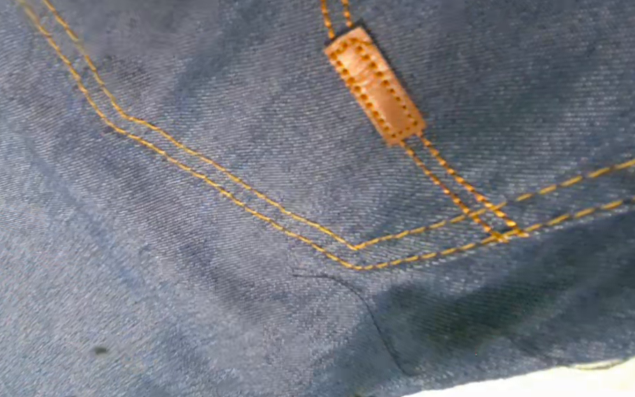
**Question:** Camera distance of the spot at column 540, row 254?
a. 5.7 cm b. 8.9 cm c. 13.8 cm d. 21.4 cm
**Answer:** c

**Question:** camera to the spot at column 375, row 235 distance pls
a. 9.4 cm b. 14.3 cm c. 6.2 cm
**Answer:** b

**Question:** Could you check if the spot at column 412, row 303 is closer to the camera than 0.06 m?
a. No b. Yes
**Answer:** a

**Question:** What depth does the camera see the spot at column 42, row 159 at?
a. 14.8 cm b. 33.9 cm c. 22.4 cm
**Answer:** a

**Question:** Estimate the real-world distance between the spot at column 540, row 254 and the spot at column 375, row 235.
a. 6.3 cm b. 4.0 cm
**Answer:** b

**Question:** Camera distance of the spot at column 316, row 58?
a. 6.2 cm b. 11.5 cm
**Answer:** b

